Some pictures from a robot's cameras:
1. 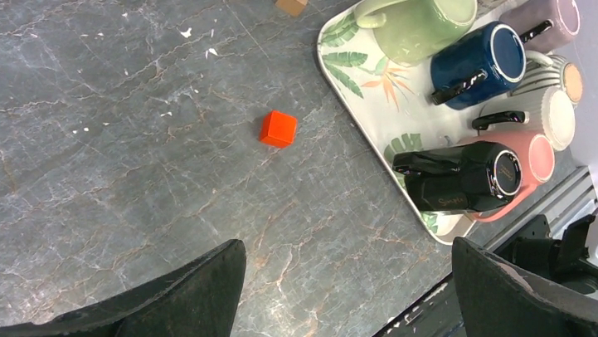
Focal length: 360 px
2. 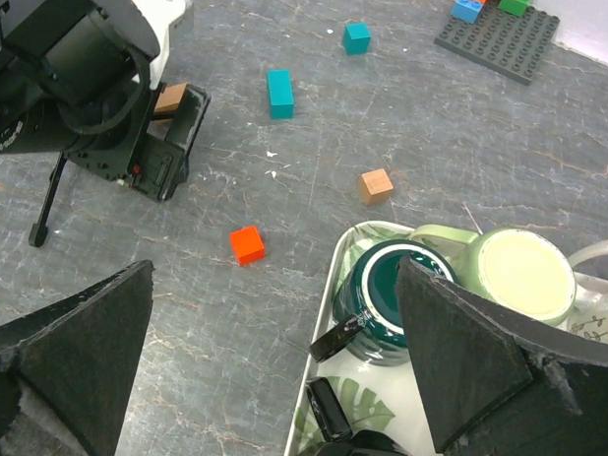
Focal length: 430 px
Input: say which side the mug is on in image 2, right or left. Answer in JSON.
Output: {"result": "right"}
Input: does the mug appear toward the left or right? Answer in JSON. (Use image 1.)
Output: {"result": "right"}
